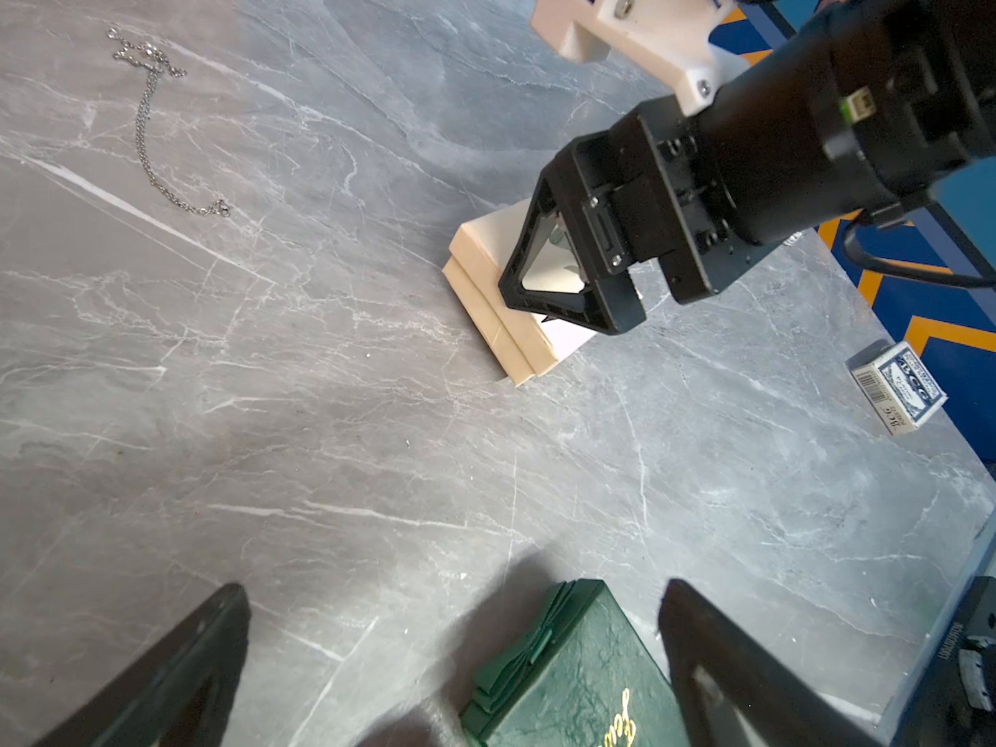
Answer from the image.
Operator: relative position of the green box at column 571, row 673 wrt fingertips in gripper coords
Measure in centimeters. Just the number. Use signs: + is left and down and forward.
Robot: (-4.9, 10.4, 4.3)
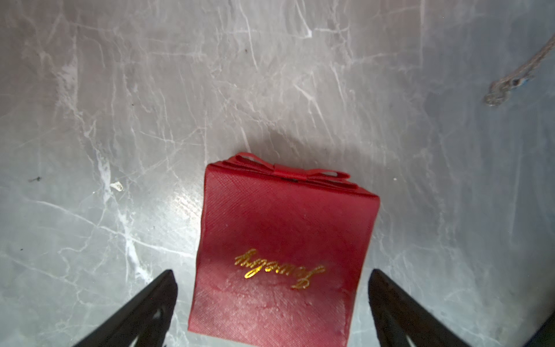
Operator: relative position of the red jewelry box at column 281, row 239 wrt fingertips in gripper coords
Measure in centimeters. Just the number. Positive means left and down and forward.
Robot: (-0.4, -1.6, 0.8)
